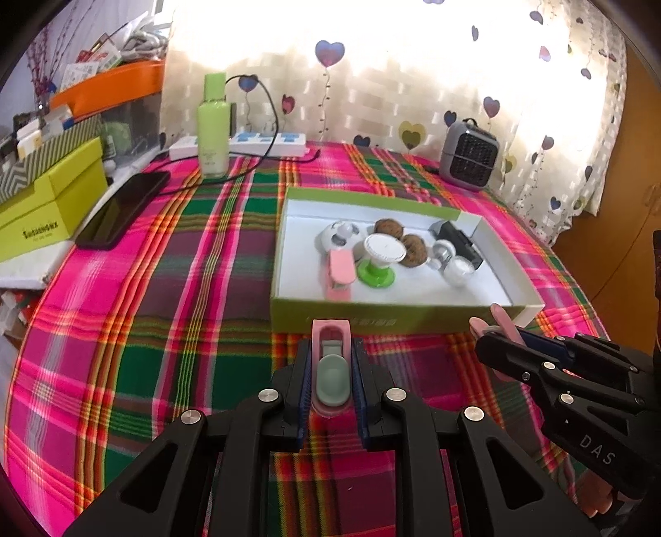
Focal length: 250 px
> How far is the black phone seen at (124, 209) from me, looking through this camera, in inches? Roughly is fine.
9
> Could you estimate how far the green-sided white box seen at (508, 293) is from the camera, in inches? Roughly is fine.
9
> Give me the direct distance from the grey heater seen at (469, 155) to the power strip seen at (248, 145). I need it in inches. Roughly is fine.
16
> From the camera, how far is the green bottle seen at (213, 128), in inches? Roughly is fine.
10
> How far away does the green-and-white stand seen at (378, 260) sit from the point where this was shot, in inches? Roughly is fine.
8
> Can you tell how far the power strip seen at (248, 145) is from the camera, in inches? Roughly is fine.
14
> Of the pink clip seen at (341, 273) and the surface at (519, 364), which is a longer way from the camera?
pink clip seen at (341, 273)
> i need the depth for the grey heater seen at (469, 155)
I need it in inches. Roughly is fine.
15
